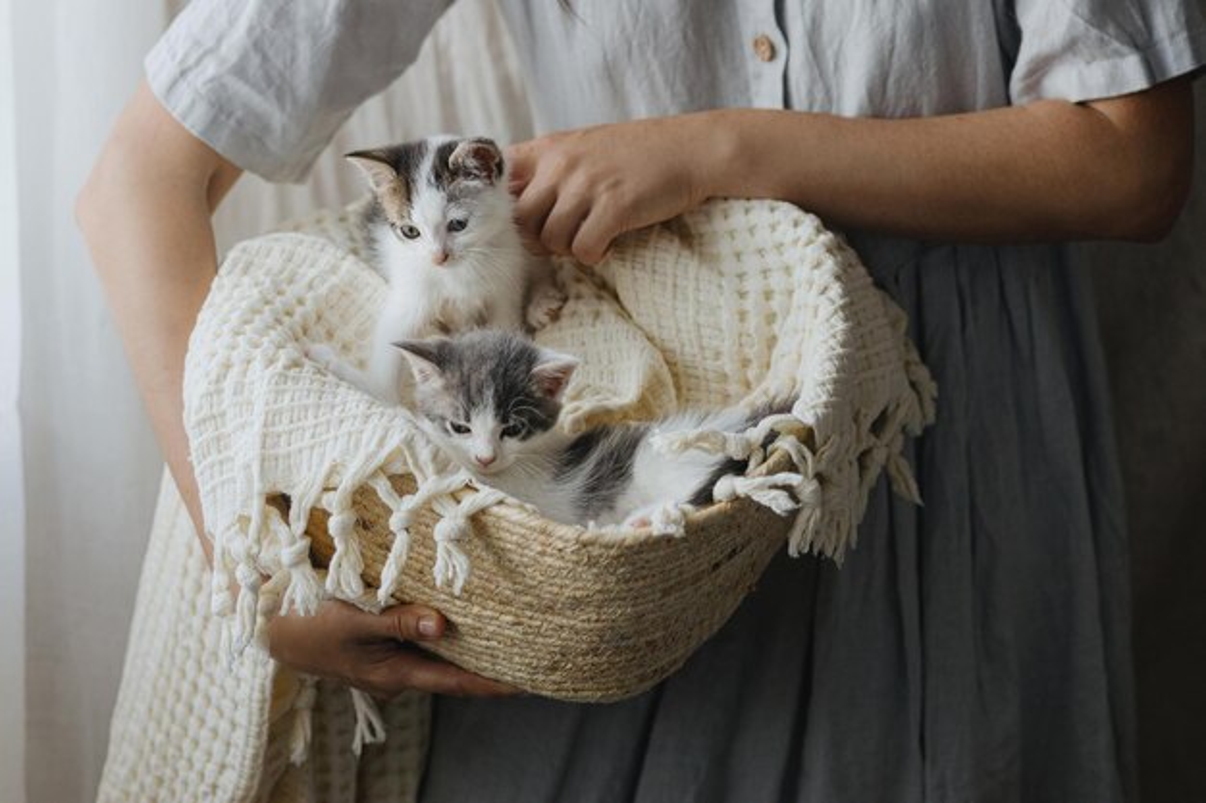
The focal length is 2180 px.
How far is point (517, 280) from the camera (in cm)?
128.3
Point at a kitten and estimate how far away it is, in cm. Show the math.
Position in the image: (528, 440)
Edges: (397, 343), (709, 493)
Apparent size = sqrt((709 - 397)^2 + (493 - 343)^2) = 346 px
Real size: about 18.4 cm
Distance from the camera = focal length * real size / apparent size = 2180 * 18.4 / 346 = 115.9 cm
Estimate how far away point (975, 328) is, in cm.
125.5
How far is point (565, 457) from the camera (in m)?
1.167
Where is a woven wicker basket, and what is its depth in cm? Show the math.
Position in the image: (578, 590)
Edges: (316, 563), (748, 590)
Apparent size = sqrt((748 - 316)^2 + (590 - 563)^2) = 433 px
Real size: about 20.4 cm
Distance from the camera = focal length * real size / apparent size = 2180 * 20.4 / 433 = 102.7 cm
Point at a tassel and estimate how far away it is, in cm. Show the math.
Position in the image: (397, 536)
Edges: (382, 472), (390, 601)
Apparent size = sqrt((390 - 382)^2 + (601 - 472)^2) = 129 px
Real size: about 6.0 cm
Distance from the camera = focal length * real size / apparent size = 2180 * 6.0 / 129 = 101.4 cm
